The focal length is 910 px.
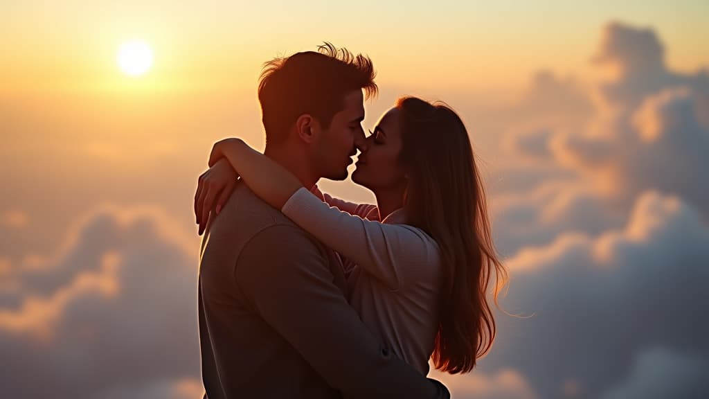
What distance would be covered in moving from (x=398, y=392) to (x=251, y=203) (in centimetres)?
100

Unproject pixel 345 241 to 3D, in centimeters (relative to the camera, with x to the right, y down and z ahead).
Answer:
(-4, 18, 382)

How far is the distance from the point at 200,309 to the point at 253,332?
480 millimetres

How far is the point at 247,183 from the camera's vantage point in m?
3.88

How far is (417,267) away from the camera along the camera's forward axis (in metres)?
3.98

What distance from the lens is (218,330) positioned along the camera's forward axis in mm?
3861

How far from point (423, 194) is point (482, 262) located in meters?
0.45

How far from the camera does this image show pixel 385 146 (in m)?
4.45

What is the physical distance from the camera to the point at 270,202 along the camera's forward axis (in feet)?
12.5

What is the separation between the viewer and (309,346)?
3574 millimetres

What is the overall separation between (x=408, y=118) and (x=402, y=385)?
135 centimetres

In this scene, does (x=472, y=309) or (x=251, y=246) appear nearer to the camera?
(x=251, y=246)

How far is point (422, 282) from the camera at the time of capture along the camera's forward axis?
159 inches

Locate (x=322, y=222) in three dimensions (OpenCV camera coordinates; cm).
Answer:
(-13, 10, 378)

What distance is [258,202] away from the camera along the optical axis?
3.81 meters

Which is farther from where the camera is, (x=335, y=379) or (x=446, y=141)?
(x=446, y=141)

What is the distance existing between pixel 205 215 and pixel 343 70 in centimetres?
93

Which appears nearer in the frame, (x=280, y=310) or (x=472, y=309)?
(x=280, y=310)

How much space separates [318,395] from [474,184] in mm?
1280

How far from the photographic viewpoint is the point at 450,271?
13.5 feet

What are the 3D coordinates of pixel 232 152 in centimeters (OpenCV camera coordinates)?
(-55, -21, 411)
